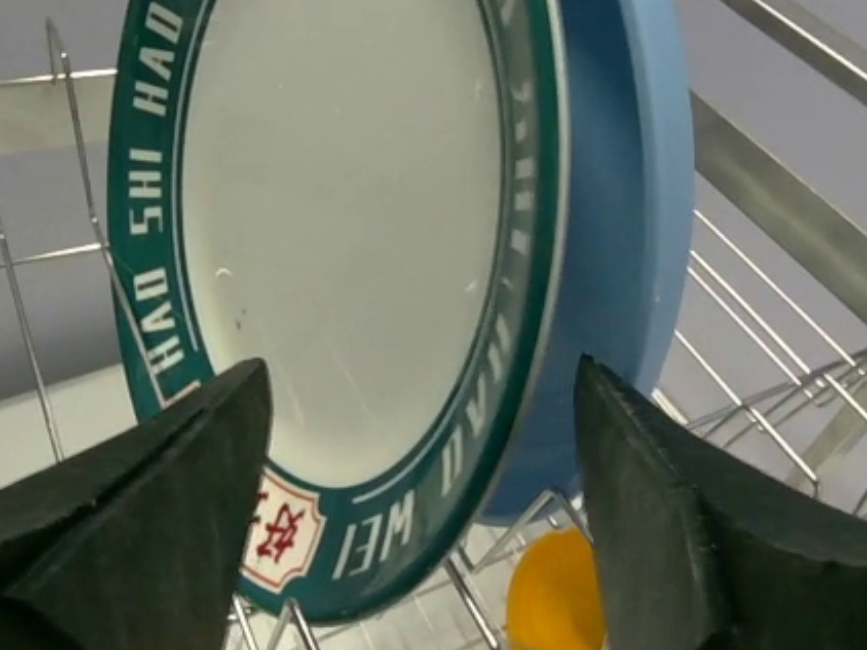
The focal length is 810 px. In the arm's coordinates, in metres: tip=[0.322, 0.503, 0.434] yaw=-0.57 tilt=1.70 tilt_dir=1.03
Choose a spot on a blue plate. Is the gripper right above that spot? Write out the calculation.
Blue plate: at (627, 140)
Spot straight below the gripper: (397, 467)
Error right in the image ~ 0.025 m
Error up in the image ~ 0.014 m
Image right, in the arm's axes = (cos(yaw), sin(yaw)) = (cos(-0.57), sin(-0.57)) = (0.842, -0.540)
Image up, in the arm's axes = (-sin(yaw), cos(yaw)) = (0.540, 0.842)
Move = error right * image right + error up * image up = 0.025 * (0.842, -0.540) + 0.014 * (0.540, 0.842) = (0.029, -0.002) m
Target = tip + move = (0.322, 0.503) + (0.029, -0.002) = (0.351, 0.501) m
Distance to move = sqrt(0.029**2 + (-0.002)**2) = 0.029 m
Lined up (within 0.02 m)? 0.029 >= 0.02, so no
